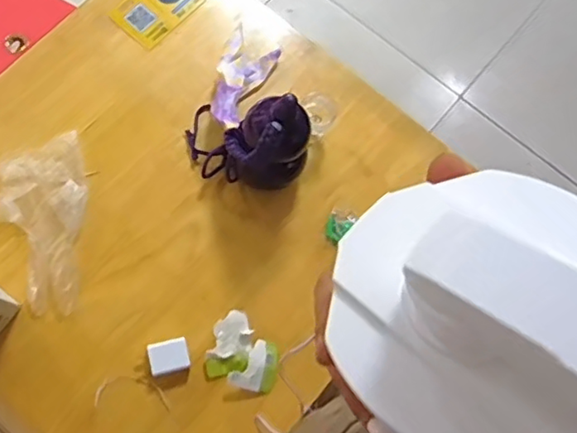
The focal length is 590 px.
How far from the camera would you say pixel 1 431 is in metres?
0.592

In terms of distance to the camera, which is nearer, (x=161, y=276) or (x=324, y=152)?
(x=161, y=276)

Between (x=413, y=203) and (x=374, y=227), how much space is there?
21mm

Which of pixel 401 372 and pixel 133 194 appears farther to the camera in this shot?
pixel 133 194

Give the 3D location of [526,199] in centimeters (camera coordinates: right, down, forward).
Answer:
(10.0, -0.9, 27.4)

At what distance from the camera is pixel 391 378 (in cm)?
25.6

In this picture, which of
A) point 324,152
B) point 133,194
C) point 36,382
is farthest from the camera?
point 324,152

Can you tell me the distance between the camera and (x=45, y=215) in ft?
2.359

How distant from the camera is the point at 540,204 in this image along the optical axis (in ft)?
0.890

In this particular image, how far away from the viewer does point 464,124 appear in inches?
70.78

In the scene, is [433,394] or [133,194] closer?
[433,394]

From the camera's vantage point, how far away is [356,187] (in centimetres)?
82.1

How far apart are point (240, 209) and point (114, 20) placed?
1.124 feet

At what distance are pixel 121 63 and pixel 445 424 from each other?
69.7cm

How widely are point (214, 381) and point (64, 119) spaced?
0.393 m

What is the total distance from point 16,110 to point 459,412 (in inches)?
27.92

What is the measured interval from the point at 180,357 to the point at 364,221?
467 millimetres

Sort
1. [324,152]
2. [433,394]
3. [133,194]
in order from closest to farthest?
[433,394], [133,194], [324,152]

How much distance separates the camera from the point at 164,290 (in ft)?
2.383

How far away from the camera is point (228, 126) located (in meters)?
0.718

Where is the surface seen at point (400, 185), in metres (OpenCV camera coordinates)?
(0.148, -0.045, 0.835)

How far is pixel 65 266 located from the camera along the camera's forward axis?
2.328 ft

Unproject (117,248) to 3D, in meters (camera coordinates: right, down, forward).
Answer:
(-0.216, 0.041, 0.725)
